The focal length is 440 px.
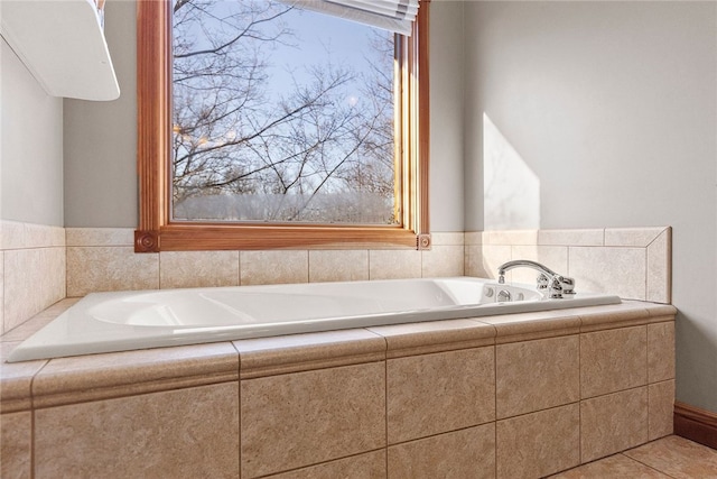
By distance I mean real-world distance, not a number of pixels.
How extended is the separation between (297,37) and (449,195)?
1228mm

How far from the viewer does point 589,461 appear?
144 cm

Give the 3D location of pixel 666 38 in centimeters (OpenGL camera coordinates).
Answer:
(116, 75, -166)

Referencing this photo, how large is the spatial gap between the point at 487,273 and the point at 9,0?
2.28 meters

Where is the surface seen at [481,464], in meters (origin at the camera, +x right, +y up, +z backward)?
(0.34, -0.63, -1.24)

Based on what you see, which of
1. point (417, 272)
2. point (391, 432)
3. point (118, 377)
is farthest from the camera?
point (417, 272)

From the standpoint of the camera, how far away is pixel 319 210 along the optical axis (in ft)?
7.83

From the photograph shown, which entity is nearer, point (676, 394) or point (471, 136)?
point (676, 394)

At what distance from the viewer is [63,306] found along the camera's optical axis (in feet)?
5.23

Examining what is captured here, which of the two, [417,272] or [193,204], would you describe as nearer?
[193,204]

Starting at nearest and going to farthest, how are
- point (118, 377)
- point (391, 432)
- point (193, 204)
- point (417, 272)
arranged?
1. point (118, 377)
2. point (391, 432)
3. point (193, 204)
4. point (417, 272)

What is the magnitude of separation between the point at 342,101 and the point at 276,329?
5.50 ft

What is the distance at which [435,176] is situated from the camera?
261 centimetres

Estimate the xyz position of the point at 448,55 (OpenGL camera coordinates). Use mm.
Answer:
(541, 1103, -2654)

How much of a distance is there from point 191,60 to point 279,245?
3.21 ft

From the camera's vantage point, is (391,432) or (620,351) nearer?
(391,432)

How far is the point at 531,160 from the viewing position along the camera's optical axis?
2238mm

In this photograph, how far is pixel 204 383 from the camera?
926 millimetres

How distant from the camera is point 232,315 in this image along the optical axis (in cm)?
186

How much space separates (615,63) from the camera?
1.84 meters

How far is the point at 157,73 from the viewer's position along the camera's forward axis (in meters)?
1.98

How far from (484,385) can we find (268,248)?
128 centimetres

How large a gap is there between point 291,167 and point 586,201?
1.42 metres
